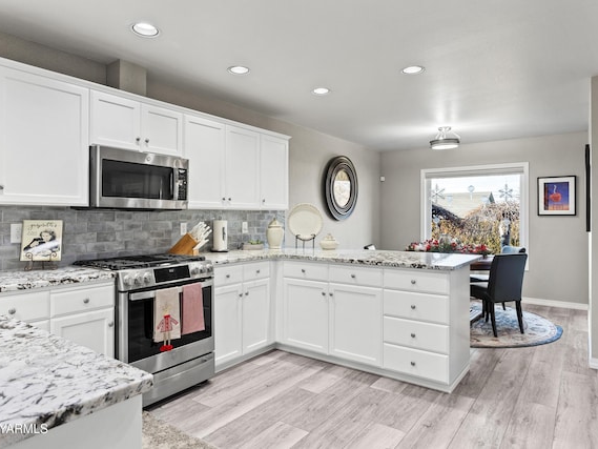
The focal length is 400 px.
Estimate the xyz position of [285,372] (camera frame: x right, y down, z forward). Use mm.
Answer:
(-110, 1189, 3243)

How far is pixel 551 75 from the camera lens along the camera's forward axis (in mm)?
3333

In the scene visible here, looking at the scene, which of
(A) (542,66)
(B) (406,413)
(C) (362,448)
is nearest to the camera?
(C) (362,448)

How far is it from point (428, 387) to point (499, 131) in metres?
3.93

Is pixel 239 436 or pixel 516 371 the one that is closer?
pixel 239 436

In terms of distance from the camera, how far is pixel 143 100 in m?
2.95

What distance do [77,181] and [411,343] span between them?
2564mm

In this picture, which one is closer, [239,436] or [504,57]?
[239,436]

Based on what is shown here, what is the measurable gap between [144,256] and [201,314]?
726 mm

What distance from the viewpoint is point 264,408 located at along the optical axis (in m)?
2.63

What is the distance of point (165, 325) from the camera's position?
2.65 metres

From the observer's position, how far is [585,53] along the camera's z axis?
291cm

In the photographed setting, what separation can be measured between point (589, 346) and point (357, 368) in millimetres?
2111

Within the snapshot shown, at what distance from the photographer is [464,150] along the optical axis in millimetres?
6417

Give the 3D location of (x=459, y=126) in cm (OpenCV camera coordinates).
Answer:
(205, -125, 520)

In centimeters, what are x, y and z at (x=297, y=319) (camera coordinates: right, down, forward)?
(-1, 84, 361)

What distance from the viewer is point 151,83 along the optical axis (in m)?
3.41

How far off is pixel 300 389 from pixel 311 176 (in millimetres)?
3106

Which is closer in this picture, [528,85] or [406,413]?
[406,413]

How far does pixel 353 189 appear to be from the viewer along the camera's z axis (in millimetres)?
6333

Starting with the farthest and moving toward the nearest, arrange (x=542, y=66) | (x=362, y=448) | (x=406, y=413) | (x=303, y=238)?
(x=303, y=238) → (x=542, y=66) → (x=406, y=413) → (x=362, y=448)

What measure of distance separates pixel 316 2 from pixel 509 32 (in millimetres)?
1282

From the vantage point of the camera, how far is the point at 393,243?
7107 mm
